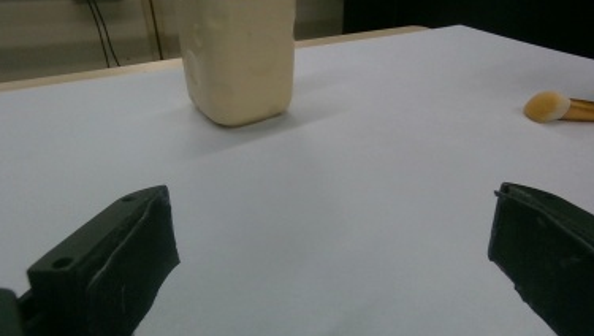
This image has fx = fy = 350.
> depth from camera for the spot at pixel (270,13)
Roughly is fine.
Roughly 10 inches from the viewpoint.
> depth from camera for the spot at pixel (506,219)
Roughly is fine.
Roughly 3 inches from the viewpoint.
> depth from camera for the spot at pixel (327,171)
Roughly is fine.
Roughly 10 inches from the viewpoint.
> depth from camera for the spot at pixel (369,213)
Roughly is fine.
Roughly 9 inches from the viewpoint.
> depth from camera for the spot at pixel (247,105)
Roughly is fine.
Roughly 12 inches from the viewpoint.
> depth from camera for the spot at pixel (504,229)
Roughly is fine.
Roughly 3 inches from the viewpoint.
